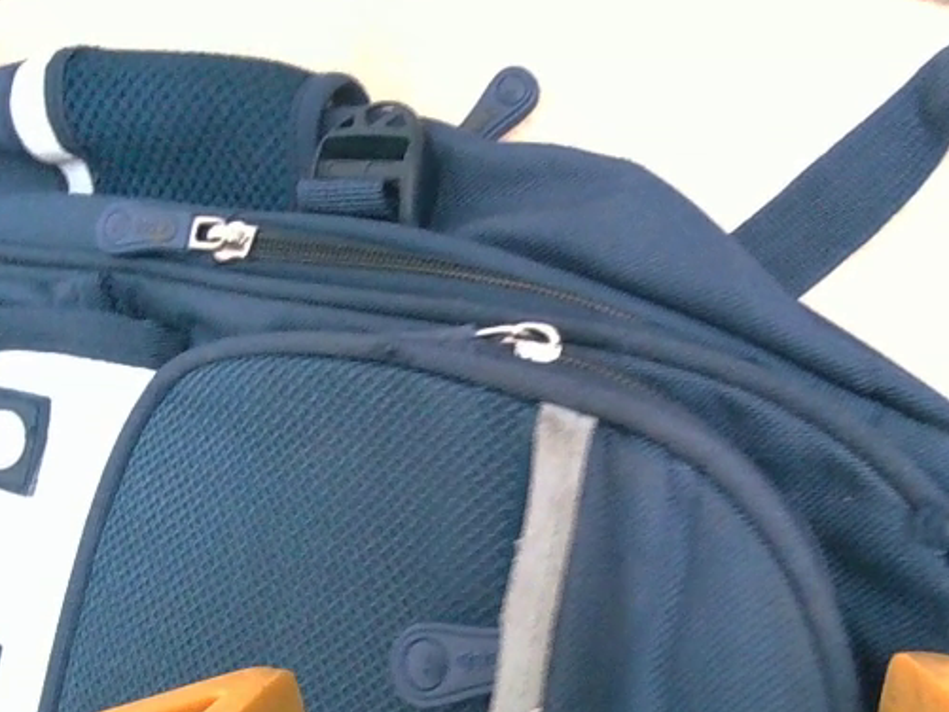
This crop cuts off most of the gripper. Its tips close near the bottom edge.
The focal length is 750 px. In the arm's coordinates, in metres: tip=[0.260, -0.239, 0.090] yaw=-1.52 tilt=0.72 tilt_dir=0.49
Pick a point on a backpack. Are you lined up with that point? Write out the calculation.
Backpack: at (482, 569)
Going straight down, the gripper lands at: (633, 682)
Error right in the image: about -0.023 m
Error up in the image: about 0.016 m
Image right, in the arm's axes = (cos(yaw), sin(yaw)) = (cos(-1.52), sin(-1.52)) = (0.051, -0.999)
Image up, in the arm's axes = (-sin(yaw), cos(yaw)) = (0.999, 0.051)
Move = error right * image right + error up * image up = -0.023 * (0.051, -0.999) + 0.016 * (0.999, 0.051) = (0.015, 0.024) m
Goal = tip + move = (0.260, -0.239) + (0.015, 0.024) = (0.275, -0.215) m
Distance to move = sqrt(0.015^2 + 0.024^2) = 0.028 m
Lined up (within 0.02 m)? 0.028 >= 0.02, so no
